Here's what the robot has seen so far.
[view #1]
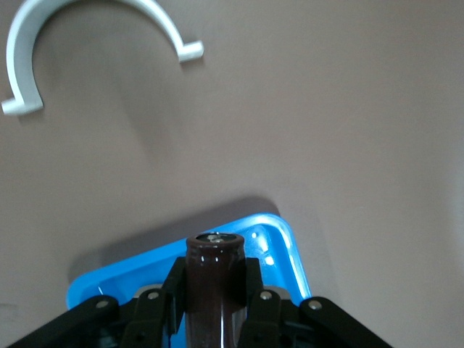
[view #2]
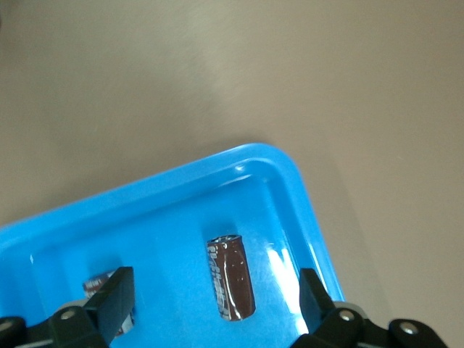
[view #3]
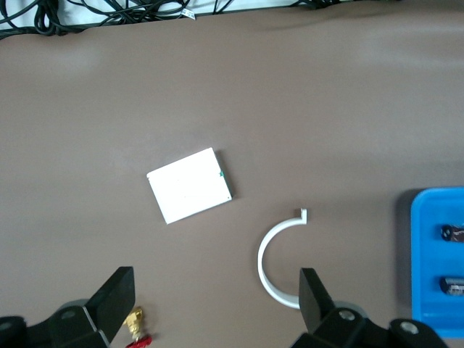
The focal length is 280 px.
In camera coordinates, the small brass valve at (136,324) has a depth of 55.2cm.
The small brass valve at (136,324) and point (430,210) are 59.7cm apart.
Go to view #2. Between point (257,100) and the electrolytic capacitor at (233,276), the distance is 15.1cm.
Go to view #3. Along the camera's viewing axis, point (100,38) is 54.1cm out.
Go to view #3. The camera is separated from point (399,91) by 49.7cm.
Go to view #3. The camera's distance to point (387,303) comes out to 52.3cm.
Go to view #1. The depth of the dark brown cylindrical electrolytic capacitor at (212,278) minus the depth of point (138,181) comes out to -18.7cm.
